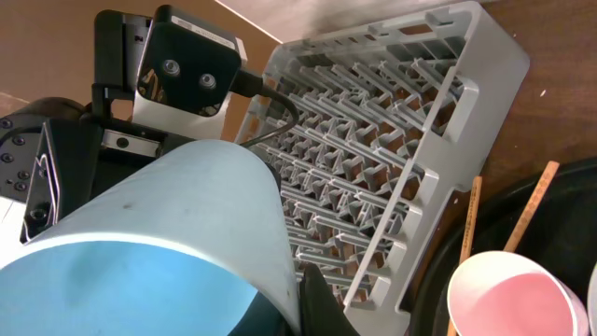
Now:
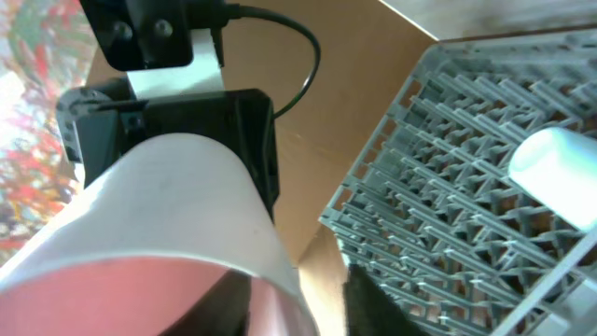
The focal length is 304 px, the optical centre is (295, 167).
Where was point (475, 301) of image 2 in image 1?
[346, 259]
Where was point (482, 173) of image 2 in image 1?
[335, 149]
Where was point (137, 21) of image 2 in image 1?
moved
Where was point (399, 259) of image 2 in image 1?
hidden
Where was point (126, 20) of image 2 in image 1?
moved
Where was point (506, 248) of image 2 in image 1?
[361, 206]
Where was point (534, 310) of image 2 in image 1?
[381, 242]
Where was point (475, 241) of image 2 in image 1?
[338, 207]
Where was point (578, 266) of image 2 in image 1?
[403, 199]
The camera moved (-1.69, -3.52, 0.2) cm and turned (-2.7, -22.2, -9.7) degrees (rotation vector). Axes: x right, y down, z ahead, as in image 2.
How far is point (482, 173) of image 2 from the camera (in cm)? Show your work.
Match in image 1: (335, 149)
Lens distortion: small
Without the rotation = (335, 149) rotated by (2.7, 22.2, 9.7) degrees = (473, 150)
Shift in y = 150 - 173 = -23 px
Pixels from centre = 150 - 167 = -17 px
Depth = (focal length × move down - pixels from centre × move ahead) / shift = (304 × (-3.52) - (-17) × 0.2) / (-23) = (-1070.08 - (-3.4)) / (-23) = -1066.68 / (-23) = 46.4 cm
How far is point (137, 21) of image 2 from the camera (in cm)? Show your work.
Match in image 1: it moved, so can't triangulate
Depth by eye ≈ 14.8 cm
